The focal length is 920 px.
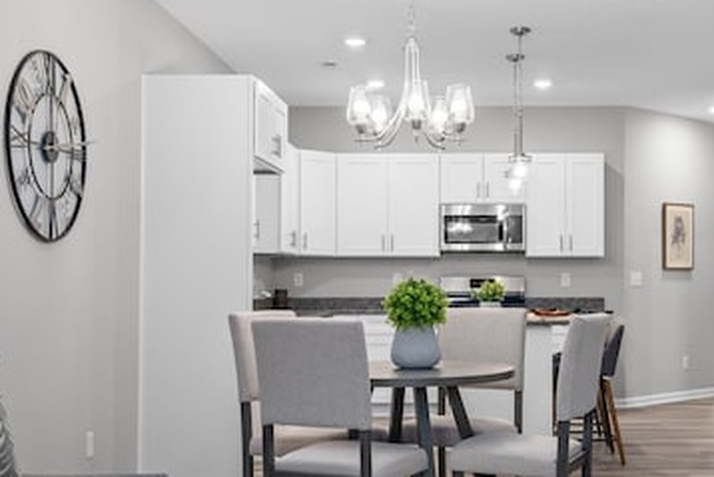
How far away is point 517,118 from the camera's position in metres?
8.19

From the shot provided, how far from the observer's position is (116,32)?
491 centimetres

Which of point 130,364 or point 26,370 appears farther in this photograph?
point 130,364

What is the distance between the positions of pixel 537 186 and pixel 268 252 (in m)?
2.50

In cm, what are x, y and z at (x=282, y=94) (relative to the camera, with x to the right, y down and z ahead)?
(-62, -121, 798)

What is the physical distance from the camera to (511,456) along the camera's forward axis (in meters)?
3.42

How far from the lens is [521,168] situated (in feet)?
20.5

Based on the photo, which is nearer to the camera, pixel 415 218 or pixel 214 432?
pixel 214 432

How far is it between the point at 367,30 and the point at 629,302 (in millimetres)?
3732

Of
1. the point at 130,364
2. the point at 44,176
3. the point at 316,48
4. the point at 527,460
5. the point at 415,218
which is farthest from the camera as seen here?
the point at 415,218

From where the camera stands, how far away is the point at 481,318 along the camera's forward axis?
4491 millimetres

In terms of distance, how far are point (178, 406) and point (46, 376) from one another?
1.14 metres

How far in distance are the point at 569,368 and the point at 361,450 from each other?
0.85 m

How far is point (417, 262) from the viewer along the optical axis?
27.1 feet

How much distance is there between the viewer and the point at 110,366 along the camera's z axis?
470cm

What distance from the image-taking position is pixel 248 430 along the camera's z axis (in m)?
4.03

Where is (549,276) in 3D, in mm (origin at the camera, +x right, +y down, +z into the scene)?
(1725, 339, 8140)

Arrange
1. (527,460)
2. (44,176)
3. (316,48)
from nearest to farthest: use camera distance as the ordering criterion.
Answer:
(527,460), (44,176), (316,48)

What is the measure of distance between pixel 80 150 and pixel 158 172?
0.80 m

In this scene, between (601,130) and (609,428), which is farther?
(601,130)

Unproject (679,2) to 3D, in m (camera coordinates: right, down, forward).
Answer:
(1.84, -1.35, 5.17)

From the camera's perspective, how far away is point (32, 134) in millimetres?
3950

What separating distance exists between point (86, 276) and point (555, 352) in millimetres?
3105
